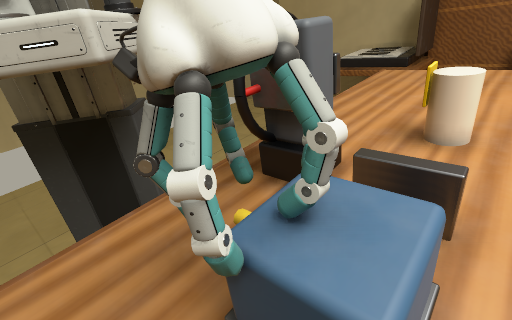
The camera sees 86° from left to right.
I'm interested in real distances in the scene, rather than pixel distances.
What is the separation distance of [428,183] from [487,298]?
0.11m

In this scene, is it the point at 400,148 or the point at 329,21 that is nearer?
the point at 329,21

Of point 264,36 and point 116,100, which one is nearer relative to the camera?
point 264,36

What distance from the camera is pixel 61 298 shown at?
0.29 m

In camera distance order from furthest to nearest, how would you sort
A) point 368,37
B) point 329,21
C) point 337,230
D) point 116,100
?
point 368,37 → point 116,100 → point 329,21 → point 337,230

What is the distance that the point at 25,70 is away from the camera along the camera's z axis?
0.43m

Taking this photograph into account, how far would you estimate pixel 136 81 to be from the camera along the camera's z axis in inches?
9.18

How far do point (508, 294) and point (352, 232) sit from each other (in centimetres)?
18.7

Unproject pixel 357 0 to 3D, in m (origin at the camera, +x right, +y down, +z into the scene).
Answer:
(0.914, -1.436, 2.482)

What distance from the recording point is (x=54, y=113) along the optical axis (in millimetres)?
663

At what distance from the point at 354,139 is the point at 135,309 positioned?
464 mm

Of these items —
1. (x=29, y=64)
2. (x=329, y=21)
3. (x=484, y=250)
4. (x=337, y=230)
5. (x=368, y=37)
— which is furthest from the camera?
(x=368, y=37)

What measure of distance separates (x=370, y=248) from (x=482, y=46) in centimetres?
258.7

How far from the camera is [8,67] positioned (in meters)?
0.42

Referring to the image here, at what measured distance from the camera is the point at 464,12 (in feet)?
6.53

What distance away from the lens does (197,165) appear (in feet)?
0.42

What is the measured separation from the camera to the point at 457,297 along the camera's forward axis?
0.782ft

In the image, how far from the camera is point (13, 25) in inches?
15.67

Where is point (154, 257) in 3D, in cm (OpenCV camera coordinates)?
(-12.1, 11.7, 33.0)

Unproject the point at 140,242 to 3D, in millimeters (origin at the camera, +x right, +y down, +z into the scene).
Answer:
(-150, 107, 357)

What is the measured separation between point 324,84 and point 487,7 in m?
2.34

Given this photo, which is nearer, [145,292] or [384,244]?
[384,244]

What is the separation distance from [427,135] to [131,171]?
0.69m
